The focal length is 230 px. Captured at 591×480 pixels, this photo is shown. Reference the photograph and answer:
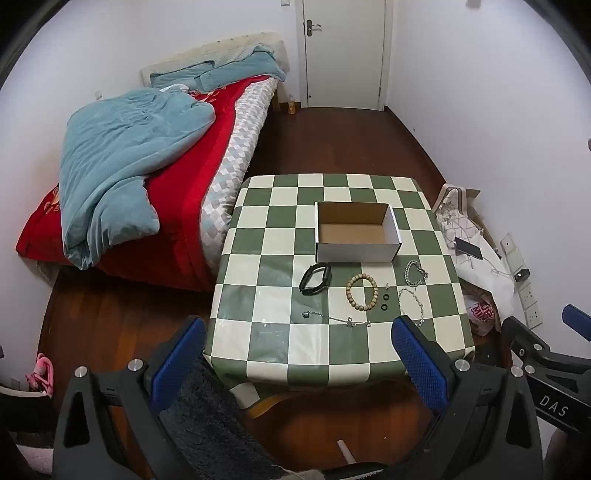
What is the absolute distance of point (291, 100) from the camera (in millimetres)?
2046

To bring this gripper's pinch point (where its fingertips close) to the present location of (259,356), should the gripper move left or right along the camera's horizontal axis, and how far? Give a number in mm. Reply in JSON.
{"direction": "left", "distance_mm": 69}

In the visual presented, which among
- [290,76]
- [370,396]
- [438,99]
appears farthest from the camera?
[290,76]

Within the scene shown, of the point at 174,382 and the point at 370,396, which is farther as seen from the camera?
the point at 370,396

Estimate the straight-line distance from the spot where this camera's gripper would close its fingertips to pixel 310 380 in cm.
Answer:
30.5

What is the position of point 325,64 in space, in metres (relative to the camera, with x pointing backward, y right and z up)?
(-1.688, 0.282, 1.866)

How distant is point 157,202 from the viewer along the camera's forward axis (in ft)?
1.855

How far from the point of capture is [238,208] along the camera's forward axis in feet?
1.993

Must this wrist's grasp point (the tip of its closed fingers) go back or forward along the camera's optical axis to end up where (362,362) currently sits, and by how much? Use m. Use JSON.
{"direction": "forward", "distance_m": 0.237}

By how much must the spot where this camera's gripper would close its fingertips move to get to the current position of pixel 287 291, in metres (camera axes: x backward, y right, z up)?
(-0.331, -0.021, -0.049)

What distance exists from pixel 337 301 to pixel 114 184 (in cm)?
70.0

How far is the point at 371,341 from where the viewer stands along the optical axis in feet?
1.278

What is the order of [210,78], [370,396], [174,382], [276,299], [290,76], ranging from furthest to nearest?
[290,76], [210,78], [370,396], [276,299], [174,382]

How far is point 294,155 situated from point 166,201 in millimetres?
1167

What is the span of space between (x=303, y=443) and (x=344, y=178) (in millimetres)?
902

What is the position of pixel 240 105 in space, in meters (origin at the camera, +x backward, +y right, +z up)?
(-1.062, -0.320, 0.822)

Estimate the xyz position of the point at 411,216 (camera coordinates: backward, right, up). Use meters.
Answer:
(-0.567, 0.317, 0.095)

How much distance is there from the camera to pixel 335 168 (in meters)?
1.428

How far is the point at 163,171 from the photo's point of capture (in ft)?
2.156

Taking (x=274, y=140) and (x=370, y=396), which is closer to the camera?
(x=370, y=396)

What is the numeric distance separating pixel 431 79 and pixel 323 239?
1.585m

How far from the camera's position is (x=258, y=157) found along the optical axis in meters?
1.542

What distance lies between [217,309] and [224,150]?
603 millimetres

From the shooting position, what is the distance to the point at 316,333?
40.7cm

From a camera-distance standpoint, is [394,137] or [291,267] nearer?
[291,267]

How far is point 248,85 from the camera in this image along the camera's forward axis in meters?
1.331

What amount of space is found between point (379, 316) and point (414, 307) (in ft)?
0.282
